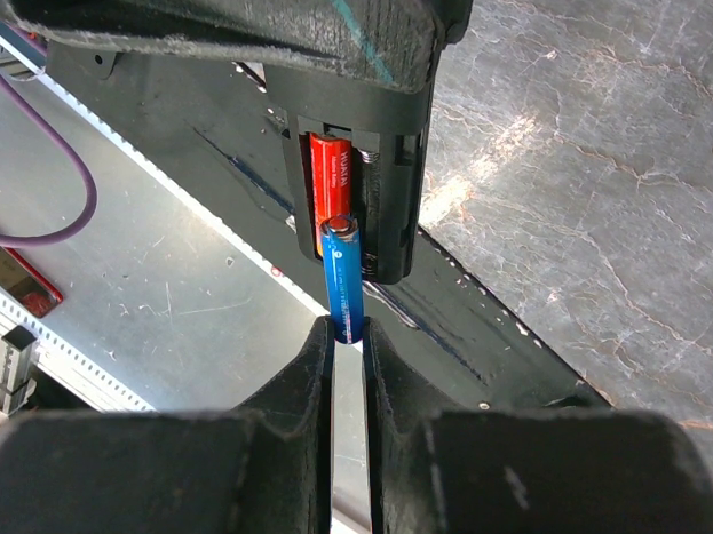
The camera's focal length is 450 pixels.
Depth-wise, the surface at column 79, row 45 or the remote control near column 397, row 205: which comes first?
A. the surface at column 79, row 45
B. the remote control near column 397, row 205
A.
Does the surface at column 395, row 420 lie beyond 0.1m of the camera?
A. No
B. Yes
A.
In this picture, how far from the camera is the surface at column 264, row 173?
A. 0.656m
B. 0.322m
B.
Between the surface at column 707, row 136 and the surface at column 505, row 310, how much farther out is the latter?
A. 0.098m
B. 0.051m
A.
